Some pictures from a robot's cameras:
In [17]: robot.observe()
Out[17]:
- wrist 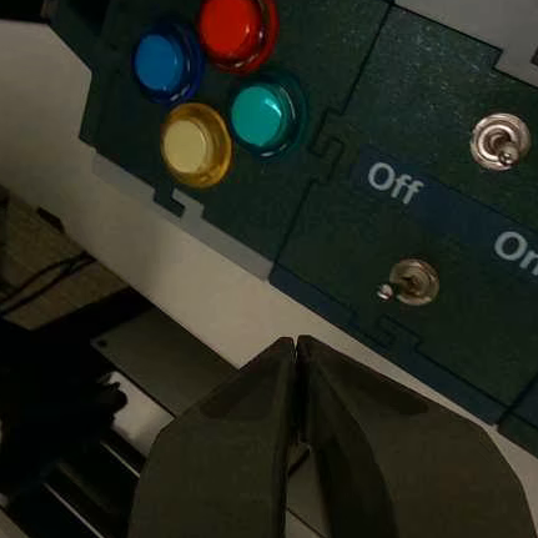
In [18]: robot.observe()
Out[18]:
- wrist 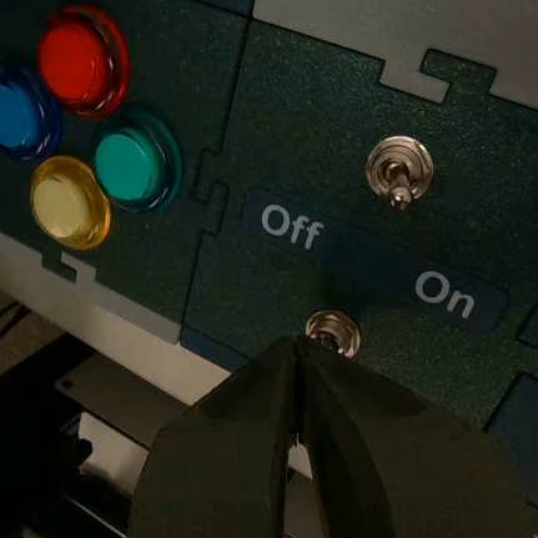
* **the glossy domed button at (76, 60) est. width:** 1 inch.
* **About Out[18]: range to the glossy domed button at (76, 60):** 6 inches.
